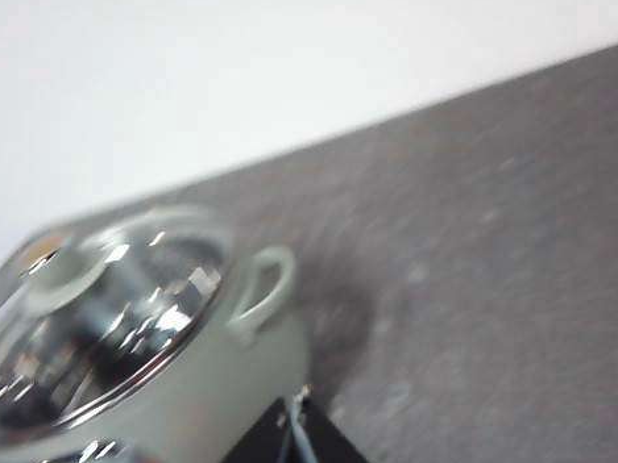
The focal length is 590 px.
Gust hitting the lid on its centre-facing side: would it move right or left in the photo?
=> left
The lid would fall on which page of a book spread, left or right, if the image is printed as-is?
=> left
